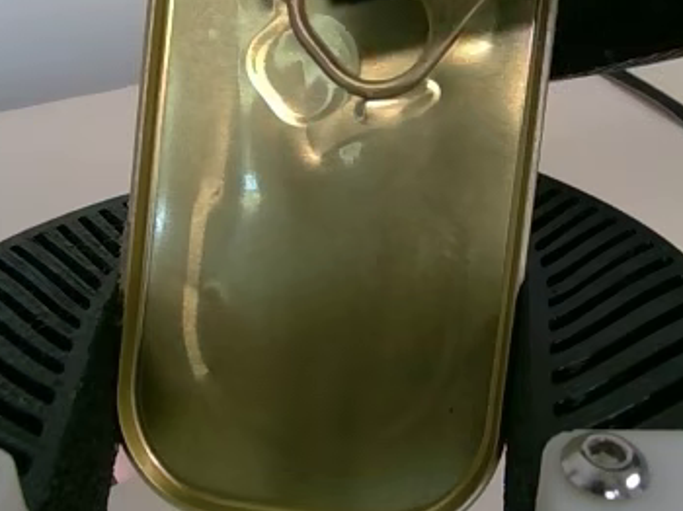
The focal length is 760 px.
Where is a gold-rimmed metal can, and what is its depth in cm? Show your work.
Location: (326, 236)
Endpoints: (137, 155), (530, 205)
Span in pixels = sqrt((530 - 137)^2 + (205 - 155)^2) = 396 px
True span: about 5.2 cm
Depth = focal length * true span / span in pixels = 760 * 5.2 / 396 = 10.0 cm
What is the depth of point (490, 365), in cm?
9.8
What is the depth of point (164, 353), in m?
0.101
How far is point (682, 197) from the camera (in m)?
0.454
